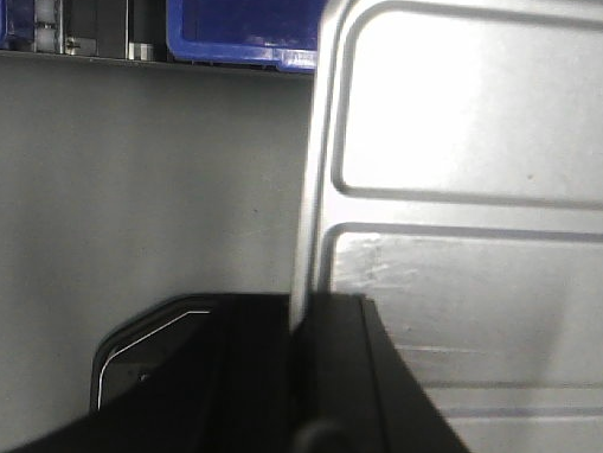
the silver tray seen at (488, 191) camera depth: 13.6 cm
line length the silver tray seen at (488, 191) to the grey floor seen at (98, 191): 88.9 cm
the spot at (235, 84) depth: 106.6 cm
Distance (the spot at (0, 403), the spot at (293, 381)): 102.7 cm
further back: the grey floor seen at (98, 191) or the spot at (0, 21): the grey floor seen at (98, 191)
